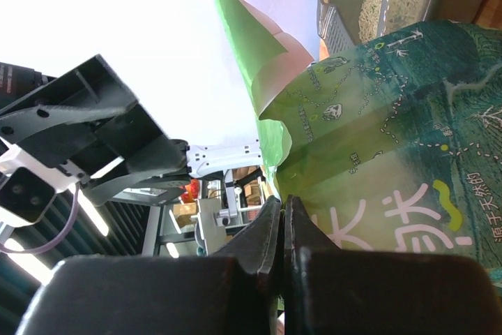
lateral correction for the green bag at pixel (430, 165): 0.072m right
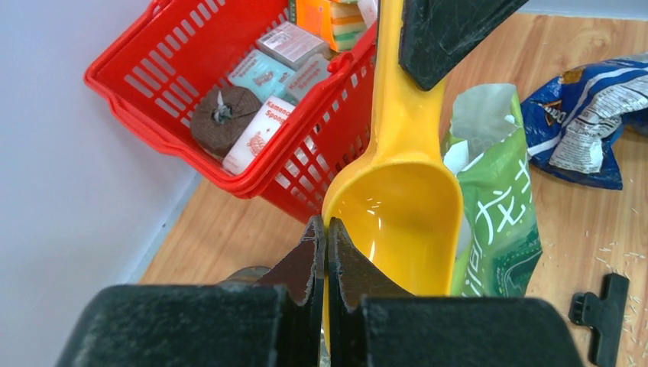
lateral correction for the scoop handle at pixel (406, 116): 0.028m right
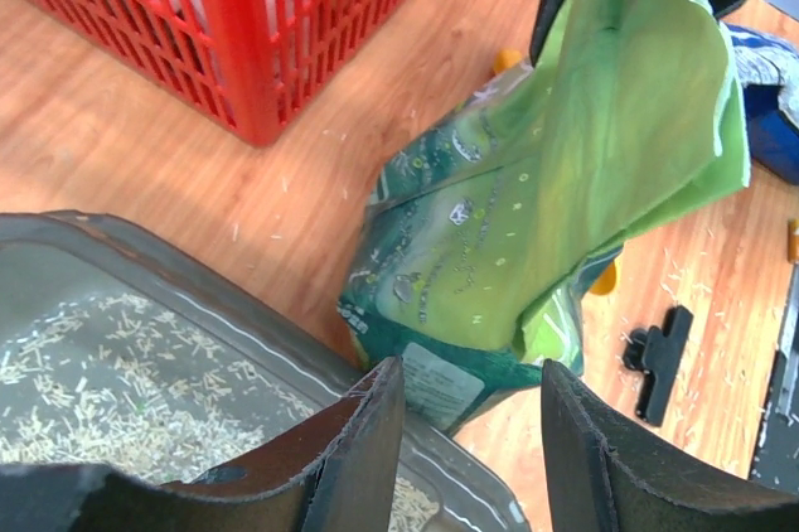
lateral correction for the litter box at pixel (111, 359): 0.223m left
